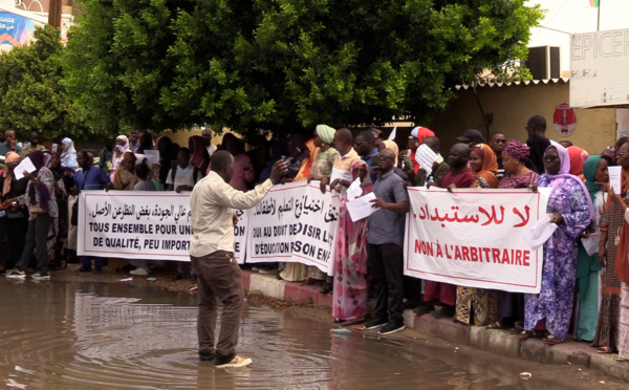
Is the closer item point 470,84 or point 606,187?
point 606,187

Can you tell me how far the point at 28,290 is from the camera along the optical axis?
45.5 ft

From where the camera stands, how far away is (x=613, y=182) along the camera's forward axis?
7.74 meters

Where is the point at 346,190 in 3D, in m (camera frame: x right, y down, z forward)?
(0.37, -0.05, 11.05)

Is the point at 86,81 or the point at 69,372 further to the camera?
the point at 86,81

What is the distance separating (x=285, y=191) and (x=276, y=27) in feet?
7.34

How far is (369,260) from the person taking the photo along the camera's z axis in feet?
34.2

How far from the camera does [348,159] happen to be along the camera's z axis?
11.2 m

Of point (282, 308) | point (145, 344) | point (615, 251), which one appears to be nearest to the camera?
point (615, 251)

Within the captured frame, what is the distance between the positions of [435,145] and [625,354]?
392 cm

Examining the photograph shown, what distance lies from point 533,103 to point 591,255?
722cm

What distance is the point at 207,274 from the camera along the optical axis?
8.62m

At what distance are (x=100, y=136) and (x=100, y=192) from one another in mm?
16979

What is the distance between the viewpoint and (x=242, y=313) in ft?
37.8

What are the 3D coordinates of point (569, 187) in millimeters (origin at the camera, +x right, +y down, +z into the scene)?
(2241, -69, 8469)

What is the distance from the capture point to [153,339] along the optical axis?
984cm

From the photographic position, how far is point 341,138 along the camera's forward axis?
436 inches

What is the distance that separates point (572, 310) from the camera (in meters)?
8.66

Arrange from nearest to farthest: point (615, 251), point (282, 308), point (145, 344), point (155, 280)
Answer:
1. point (615, 251)
2. point (145, 344)
3. point (282, 308)
4. point (155, 280)

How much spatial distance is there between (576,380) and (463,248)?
6.96 ft

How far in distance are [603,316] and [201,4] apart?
7711 mm

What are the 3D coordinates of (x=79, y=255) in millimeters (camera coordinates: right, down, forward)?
(-3919, 1004, 16062)

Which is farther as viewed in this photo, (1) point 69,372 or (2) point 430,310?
(2) point 430,310
